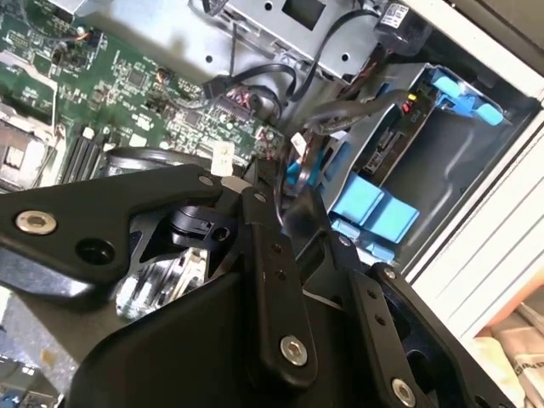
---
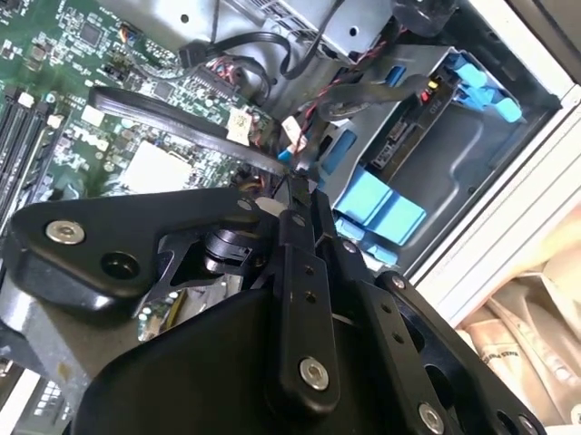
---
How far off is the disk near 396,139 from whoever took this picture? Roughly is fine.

~19 cm

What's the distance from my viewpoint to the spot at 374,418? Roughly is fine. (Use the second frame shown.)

~7 cm

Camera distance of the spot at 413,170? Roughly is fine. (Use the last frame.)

~26 cm

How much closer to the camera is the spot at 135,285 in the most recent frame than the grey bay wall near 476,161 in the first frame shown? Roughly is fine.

15 cm

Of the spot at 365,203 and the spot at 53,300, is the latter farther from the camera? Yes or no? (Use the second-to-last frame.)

no

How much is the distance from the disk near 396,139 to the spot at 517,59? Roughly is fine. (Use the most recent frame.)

~6 cm

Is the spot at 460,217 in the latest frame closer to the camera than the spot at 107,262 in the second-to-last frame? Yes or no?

no

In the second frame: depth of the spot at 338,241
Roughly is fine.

~13 cm

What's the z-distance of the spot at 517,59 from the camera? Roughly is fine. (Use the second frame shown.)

~17 cm

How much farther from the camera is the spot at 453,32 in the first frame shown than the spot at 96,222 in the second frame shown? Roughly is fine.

9 cm

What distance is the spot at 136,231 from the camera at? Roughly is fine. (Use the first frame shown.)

~9 cm

